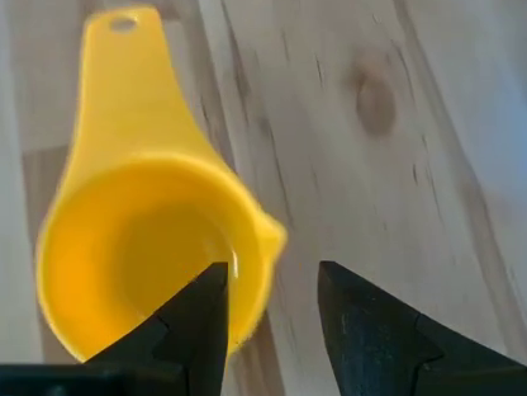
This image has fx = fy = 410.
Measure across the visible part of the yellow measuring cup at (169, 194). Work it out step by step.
Physical size: about 6.7 cm
Endpoints: (64, 172), (273, 217)
Size in the image = sqrt((273 - 64)^2 + (217 - 172)^2) = 214 px
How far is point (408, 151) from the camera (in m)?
0.175
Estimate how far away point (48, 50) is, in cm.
18.3
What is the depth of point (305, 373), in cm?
15.6
